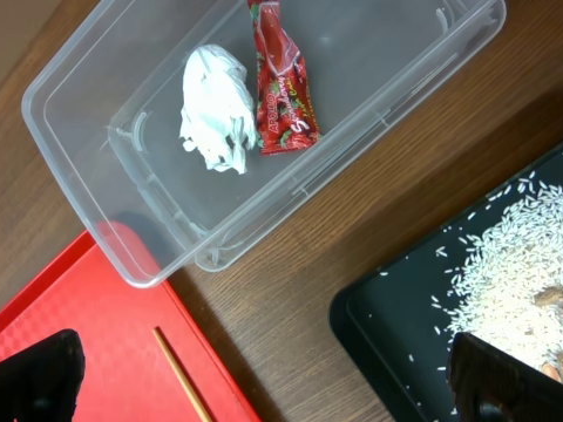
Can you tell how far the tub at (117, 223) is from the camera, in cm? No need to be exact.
About 29 cm.
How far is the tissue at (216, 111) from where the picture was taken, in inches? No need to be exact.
About 13 in.
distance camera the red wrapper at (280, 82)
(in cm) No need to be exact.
About 31 cm.
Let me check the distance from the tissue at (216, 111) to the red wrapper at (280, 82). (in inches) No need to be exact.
About 2 in.
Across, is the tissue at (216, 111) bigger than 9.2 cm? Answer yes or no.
No.
